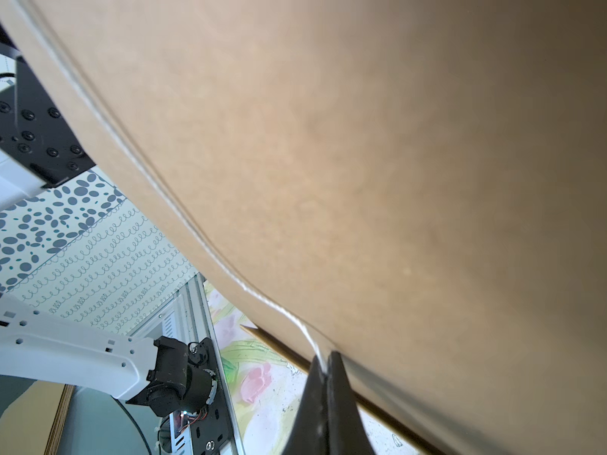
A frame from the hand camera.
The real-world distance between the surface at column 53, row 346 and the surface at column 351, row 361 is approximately 15 inches.
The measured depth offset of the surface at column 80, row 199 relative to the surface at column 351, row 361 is 18 inches.
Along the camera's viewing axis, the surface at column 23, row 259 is 22 inches out.
